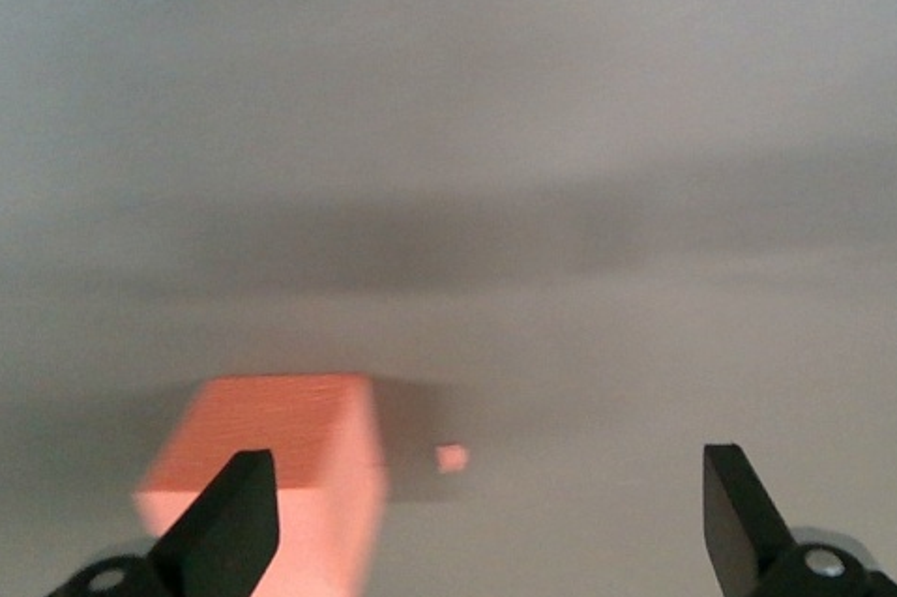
sideways offset of the orange block at x=317, y=423 from fingertips:
left 6.9 cm
the orange block at x=317, y=423 distance along gripper axis:
9.6 cm
